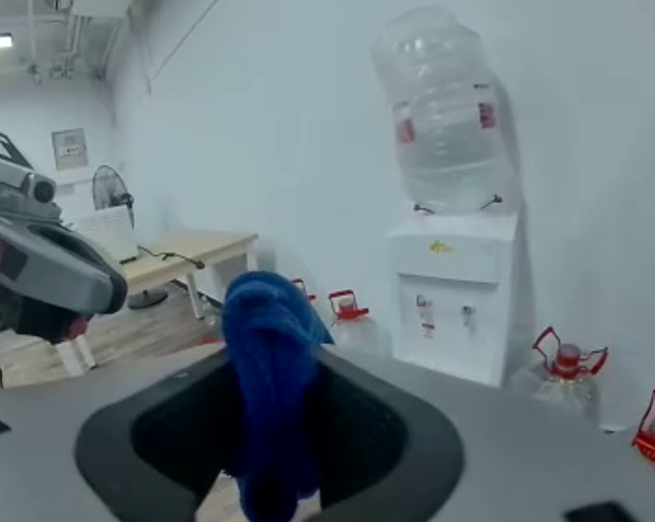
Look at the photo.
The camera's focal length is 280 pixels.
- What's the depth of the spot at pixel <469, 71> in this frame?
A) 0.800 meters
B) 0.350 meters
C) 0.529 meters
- C
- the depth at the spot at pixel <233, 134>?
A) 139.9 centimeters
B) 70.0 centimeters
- A
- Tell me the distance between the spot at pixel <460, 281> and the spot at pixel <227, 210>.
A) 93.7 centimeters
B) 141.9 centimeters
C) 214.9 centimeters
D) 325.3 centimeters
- B
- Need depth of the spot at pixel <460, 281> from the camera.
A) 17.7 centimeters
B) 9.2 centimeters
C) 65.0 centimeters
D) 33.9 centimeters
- C
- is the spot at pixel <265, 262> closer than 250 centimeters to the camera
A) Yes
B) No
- A
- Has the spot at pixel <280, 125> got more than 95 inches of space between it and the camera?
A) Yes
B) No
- B
